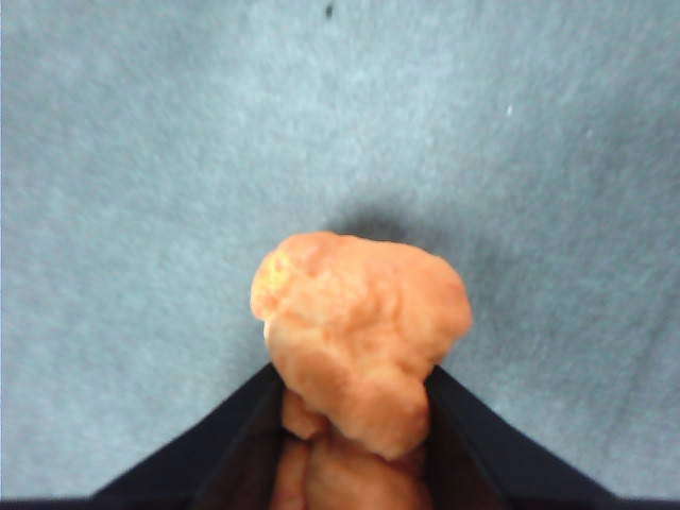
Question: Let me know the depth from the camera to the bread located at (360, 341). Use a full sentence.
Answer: In camera coordinates, the bread located at (360, 341) has a depth of 3.9 in.

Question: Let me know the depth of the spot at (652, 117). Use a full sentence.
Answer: In camera coordinates, the spot at (652, 117) has a depth of 5.5 in.

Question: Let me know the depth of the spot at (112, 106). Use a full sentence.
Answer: In camera coordinates, the spot at (112, 106) has a depth of 6.2 in.

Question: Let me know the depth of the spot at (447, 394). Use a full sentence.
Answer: In camera coordinates, the spot at (447, 394) has a depth of 3.8 in.

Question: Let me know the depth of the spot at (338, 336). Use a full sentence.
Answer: In camera coordinates, the spot at (338, 336) has a depth of 3.9 in.

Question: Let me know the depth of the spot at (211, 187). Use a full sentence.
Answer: In camera coordinates, the spot at (211, 187) has a depth of 6.0 in.

